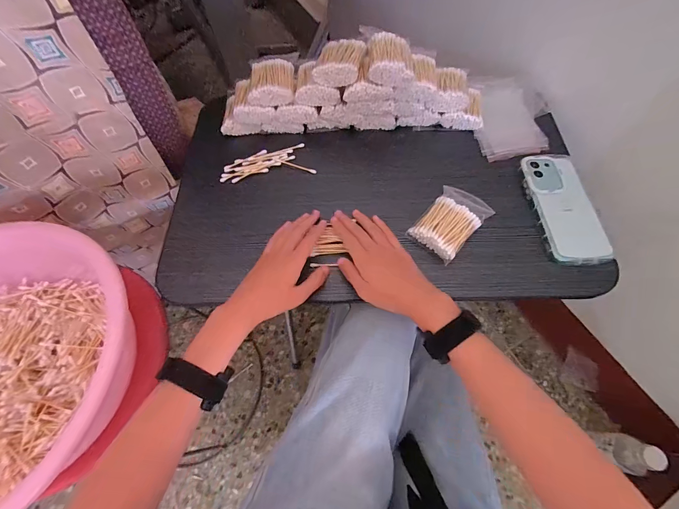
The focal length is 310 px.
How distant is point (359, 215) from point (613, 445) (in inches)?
26.37

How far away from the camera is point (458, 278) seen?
424 mm

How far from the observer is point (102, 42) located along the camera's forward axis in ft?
1.243

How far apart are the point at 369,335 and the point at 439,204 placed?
0.639 feet

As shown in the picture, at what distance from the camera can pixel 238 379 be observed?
2.649 feet

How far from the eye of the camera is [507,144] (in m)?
0.473

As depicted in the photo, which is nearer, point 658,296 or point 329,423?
point 329,423

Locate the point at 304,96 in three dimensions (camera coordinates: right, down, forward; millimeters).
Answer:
(-51, -230, 457)

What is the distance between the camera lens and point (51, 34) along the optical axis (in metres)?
0.342

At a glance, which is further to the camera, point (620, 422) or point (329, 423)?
point (620, 422)

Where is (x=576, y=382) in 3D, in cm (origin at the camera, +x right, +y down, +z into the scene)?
(54.4, 29.5, 72.1)

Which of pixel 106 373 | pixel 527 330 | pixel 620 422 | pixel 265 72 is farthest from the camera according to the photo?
pixel 527 330

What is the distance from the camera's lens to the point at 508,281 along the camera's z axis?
40.3cm

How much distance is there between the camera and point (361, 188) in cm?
54.1

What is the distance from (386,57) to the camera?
0.404m

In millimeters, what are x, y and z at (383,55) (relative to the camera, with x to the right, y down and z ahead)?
(57, -259, 407)

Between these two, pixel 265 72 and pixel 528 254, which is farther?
pixel 265 72

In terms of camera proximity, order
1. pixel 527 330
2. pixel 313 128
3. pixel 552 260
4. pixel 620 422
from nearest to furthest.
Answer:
pixel 552 260 → pixel 313 128 → pixel 620 422 → pixel 527 330

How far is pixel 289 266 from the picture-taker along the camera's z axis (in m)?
0.376

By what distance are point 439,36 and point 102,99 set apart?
68.1cm

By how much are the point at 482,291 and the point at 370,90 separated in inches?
12.15

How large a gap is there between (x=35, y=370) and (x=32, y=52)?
37.6 centimetres

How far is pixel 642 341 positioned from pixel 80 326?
35.81 inches
